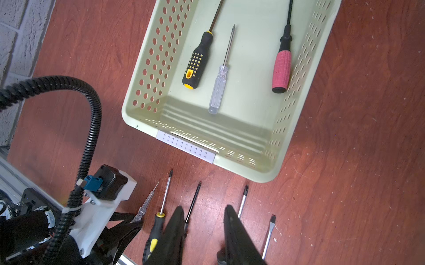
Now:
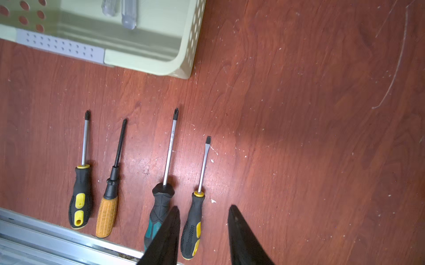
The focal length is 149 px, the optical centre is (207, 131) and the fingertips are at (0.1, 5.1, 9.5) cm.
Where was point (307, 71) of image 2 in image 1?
[386, 173]
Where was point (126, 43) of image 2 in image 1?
[213, 124]
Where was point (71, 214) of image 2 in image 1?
[145, 256]
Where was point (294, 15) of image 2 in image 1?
[370, 120]
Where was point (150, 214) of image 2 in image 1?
out of view
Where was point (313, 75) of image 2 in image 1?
[394, 179]
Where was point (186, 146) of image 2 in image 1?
[251, 219]
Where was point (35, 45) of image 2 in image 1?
[167, 142]
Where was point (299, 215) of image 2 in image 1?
out of view
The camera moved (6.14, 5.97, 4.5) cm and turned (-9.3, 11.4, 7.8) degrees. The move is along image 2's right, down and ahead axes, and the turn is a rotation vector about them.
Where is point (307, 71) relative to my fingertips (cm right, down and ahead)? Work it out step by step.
In image 1: (386, 173)
Lens distortion: small, but non-square pixels can throw off triangulation
Estimated depth ≈ 19.1 cm
Right of the camera ≈ 12.8 cm
Down from the camera ≈ -7.2 cm
From the fingertips = (right, down, depth) − fingertips = (12.8, -7.2, 19.1) − (0.1, 5.1, 9.5) = (12.7, -12.3, 9.6) cm
If I closed now, would that point be between the fingertips? no
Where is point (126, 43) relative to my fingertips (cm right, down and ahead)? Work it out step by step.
In image 1: (213, 124)
Lens distortion: small, but non-square pixels can throw off triangulation
Estimated depth ≈ 19.9 cm
Right of the camera ≈ -10.8 cm
Down from the camera ≈ -10.9 cm
From the fingertips = (right, down, depth) − fingertips = (-10.8, -10.9, 19.9) − (0.1, 5.1, 9.5) = (-10.9, -16.0, 10.4) cm
If I closed now, would that point be between the fingertips? no
